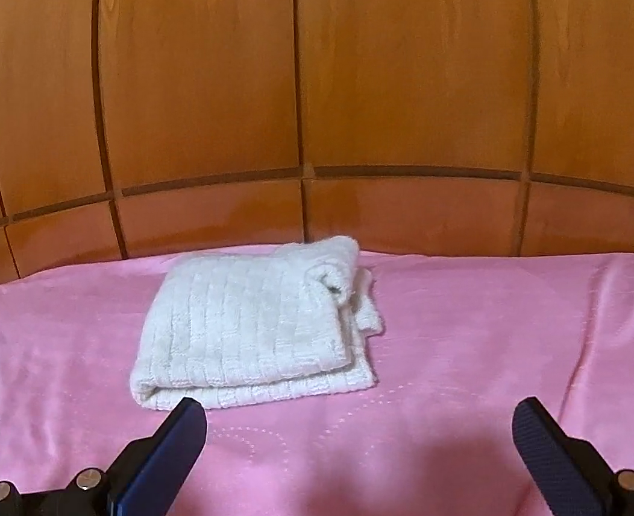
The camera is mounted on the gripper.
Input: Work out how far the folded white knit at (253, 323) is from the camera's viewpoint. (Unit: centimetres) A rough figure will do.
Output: Around 37 cm.
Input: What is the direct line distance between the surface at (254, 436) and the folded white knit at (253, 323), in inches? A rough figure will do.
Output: Around 5 in.
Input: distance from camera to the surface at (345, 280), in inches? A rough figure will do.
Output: Around 16 in.
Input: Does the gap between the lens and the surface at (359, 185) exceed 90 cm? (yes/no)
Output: No.
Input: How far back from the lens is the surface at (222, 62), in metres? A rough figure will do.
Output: Around 0.58 m.
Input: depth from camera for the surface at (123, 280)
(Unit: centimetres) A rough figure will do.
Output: Around 61 cm.
